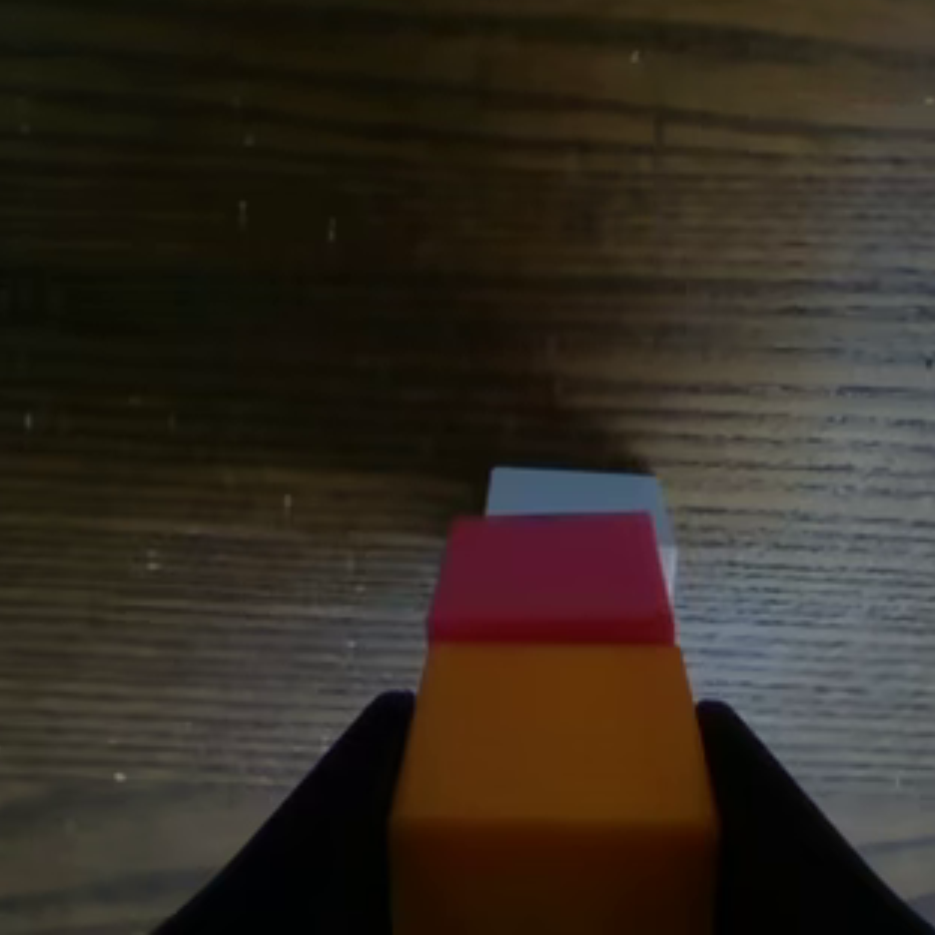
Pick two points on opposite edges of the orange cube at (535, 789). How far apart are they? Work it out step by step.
True span ~ 2.4 cm
Edge pixels: (397, 789), (708, 789)
Apparent span = 708 - 397 = 311 px
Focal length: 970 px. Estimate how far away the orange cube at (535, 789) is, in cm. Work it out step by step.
Depth = focal length * true span / apparent span = 970 * 2.4 / 311 = 7.5 cm
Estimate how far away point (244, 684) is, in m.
0.16
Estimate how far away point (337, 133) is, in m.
0.14
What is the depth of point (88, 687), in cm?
16.2
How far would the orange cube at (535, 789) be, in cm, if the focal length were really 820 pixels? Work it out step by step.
Depth = focal length * true span / apparent span = 820 * 2.4 / 311 = 6.3 cm
